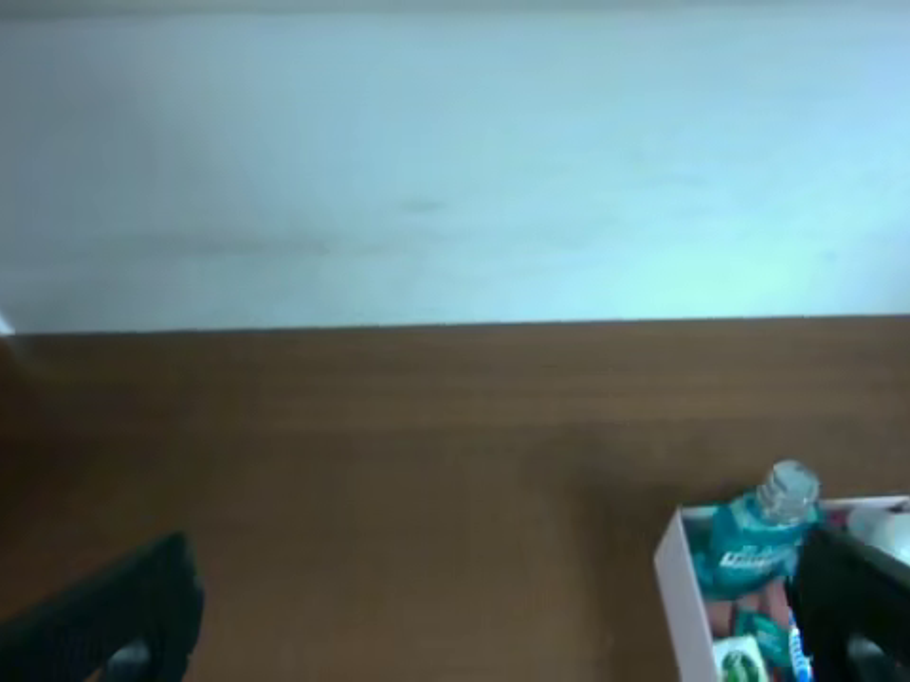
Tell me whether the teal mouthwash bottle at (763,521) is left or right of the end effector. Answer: Right
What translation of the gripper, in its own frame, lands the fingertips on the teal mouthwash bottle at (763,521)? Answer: 0.180 metres right, 0.225 metres down, 0.255 metres forward
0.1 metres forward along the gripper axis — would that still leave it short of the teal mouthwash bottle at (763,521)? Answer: Yes
